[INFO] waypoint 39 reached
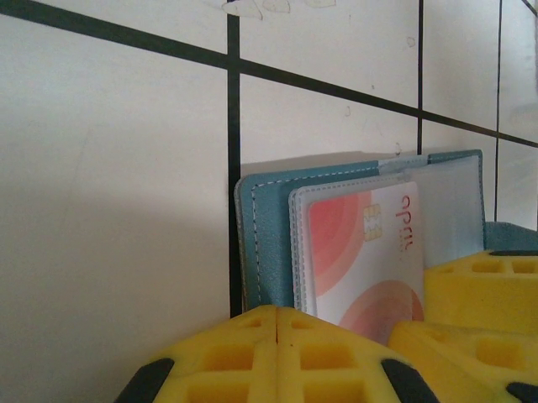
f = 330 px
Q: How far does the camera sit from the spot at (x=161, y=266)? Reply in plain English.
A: Maybe 3.1 inches.
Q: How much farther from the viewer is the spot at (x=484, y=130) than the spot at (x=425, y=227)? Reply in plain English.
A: Roughly 2.4 inches.
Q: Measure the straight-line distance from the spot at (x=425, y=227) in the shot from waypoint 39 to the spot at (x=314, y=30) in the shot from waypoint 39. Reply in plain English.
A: Just about 3.5 inches.
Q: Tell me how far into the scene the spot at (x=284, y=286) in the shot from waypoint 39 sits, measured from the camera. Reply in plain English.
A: Around 3.7 inches.
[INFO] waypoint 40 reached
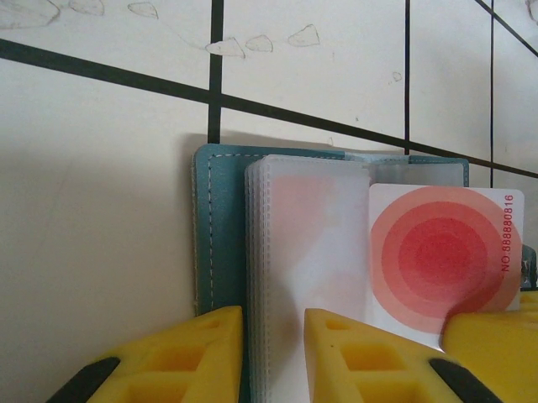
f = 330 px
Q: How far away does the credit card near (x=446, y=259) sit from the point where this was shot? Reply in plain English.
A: Estimated at 4.5 inches.
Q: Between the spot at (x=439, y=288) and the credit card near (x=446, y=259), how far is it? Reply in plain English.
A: About 0.4 inches apart.
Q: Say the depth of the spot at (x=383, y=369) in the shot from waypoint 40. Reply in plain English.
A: The camera is 2.7 inches from the spot at (x=383, y=369) in the shot from waypoint 40.
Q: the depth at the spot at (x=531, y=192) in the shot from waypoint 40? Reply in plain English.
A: Close to 10.2 inches.
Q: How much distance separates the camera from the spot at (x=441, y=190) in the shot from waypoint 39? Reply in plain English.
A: The spot at (x=441, y=190) in the shot from waypoint 39 sits about 5.8 inches away.
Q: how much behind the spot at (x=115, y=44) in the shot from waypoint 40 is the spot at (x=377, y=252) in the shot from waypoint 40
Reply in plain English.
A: It's 1.5 inches farther away.
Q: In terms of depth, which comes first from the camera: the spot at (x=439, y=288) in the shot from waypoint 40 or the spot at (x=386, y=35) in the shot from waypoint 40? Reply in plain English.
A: The spot at (x=439, y=288) in the shot from waypoint 40 is the nearer one.
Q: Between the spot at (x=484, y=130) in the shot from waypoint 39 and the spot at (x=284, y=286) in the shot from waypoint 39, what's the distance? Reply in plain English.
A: About 6.9 inches apart.
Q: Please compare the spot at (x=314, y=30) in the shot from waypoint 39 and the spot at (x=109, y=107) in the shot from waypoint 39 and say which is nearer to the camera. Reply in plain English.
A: I'd say the spot at (x=109, y=107) in the shot from waypoint 39.
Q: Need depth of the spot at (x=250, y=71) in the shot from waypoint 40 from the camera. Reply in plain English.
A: Maybe 4.0 inches.
